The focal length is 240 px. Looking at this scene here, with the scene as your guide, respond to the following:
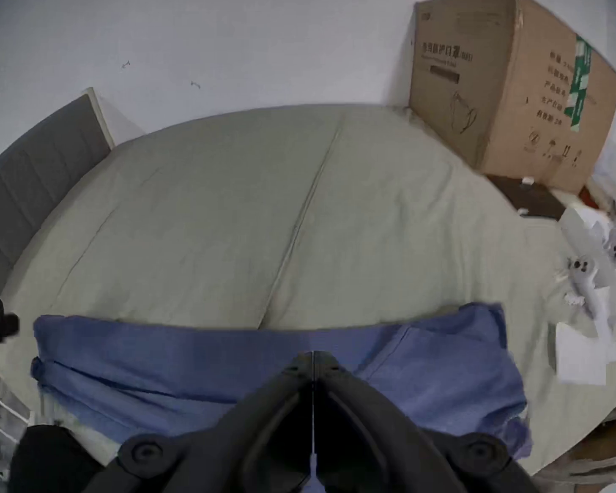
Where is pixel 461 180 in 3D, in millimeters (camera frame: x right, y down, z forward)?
(349, -154, 462)

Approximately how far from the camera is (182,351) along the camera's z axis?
236 millimetres

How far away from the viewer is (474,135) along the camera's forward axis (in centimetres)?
47.9

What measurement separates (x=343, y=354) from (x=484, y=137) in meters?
0.584

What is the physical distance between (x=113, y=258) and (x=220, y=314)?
27.9cm

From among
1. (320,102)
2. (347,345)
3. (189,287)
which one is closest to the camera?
(347,345)

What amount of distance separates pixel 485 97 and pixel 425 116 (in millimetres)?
377

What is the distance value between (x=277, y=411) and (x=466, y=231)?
16.07 inches

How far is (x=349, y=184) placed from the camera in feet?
1.466

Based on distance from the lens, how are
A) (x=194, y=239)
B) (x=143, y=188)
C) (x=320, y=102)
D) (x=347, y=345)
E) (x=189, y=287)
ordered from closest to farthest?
(x=347, y=345) → (x=189, y=287) → (x=194, y=239) → (x=143, y=188) → (x=320, y=102)

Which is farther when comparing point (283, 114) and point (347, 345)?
point (283, 114)

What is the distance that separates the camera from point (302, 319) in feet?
0.875

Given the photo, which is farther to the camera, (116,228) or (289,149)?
(289,149)

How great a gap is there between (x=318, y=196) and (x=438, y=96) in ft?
2.030

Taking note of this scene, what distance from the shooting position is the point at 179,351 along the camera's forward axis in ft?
0.774

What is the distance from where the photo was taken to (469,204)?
15.72 inches

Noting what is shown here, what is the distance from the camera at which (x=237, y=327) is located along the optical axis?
0.864 ft

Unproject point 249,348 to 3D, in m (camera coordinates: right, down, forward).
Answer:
(-0.063, 0.109, 0.239)

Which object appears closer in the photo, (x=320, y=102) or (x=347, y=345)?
(x=347, y=345)

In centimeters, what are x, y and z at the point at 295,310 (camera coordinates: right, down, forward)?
(-1.5, 7.5, 27.5)

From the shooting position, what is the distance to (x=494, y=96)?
363 millimetres

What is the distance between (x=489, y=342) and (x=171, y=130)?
122.6 centimetres

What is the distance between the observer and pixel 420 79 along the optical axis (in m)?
0.724
